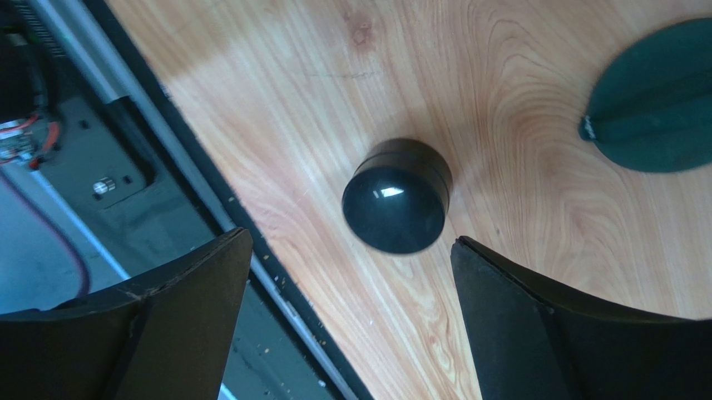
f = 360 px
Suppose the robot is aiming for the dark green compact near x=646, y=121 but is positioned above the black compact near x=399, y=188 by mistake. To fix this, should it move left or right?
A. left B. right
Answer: B.
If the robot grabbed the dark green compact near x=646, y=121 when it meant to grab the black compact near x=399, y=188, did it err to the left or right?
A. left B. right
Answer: B.
